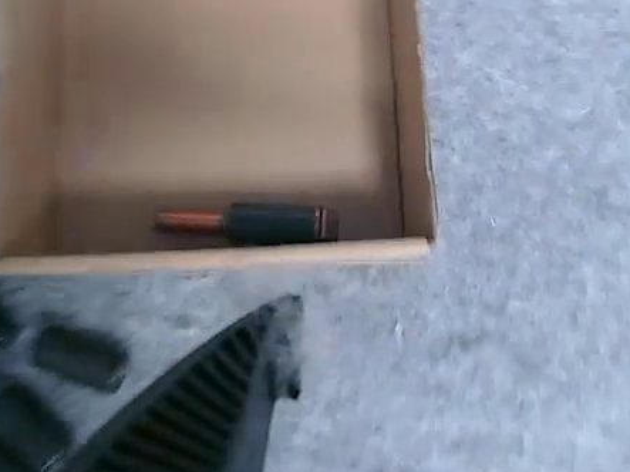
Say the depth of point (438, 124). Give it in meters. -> 0.289 m
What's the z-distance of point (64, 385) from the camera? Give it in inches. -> 10.7 in
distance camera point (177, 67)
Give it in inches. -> 11.3 in
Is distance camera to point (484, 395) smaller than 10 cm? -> no
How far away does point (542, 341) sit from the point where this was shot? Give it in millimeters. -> 278 mm
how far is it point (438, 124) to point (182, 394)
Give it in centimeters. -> 21.7 cm
